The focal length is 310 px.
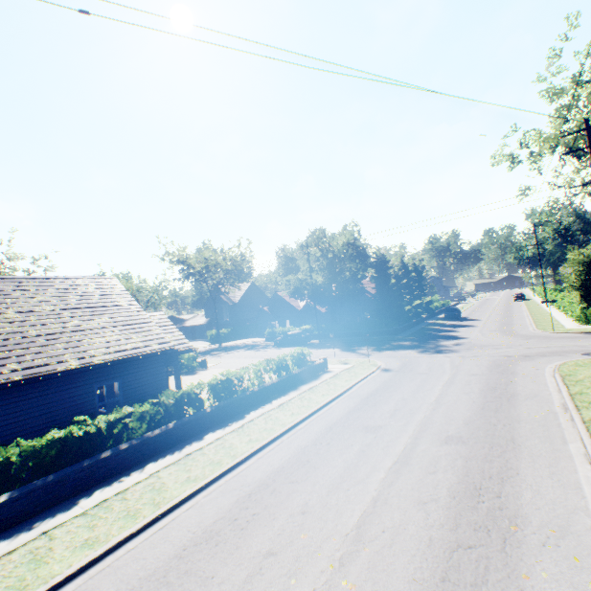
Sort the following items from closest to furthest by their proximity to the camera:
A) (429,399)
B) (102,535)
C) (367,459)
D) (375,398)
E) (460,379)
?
1. (102,535)
2. (367,459)
3. (429,399)
4. (375,398)
5. (460,379)

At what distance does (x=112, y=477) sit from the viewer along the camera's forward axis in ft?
32.1

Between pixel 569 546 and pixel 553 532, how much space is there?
1.09 feet

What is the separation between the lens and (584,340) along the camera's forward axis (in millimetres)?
20377

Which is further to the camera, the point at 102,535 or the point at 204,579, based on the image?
the point at 102,535

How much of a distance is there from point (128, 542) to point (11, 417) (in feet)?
22.9

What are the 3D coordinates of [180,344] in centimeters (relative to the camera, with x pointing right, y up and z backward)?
(-605, -259, -1620)

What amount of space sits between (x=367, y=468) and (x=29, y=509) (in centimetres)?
914

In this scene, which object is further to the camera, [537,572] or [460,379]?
[460,379]

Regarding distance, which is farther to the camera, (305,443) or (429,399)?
(429,399)

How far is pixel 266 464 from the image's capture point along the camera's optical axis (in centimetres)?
956

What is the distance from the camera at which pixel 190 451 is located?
35.9 ft

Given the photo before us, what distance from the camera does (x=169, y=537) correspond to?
271 inches

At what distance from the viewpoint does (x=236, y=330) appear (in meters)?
57.4

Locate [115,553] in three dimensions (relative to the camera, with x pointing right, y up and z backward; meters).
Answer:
(-3.85, -5.52, -6.63)

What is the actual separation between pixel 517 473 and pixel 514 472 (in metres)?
0.06

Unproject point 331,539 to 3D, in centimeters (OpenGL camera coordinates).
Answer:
(73, -489, -618)

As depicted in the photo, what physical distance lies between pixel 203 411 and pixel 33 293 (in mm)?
9814

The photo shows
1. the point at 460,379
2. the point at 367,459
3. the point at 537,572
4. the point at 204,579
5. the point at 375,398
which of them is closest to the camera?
the point at 537,572

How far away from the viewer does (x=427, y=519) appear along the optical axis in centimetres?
637

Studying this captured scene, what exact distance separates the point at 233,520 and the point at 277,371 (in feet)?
35.7

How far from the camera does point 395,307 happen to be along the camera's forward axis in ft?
121

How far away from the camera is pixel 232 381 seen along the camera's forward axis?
49.5ft
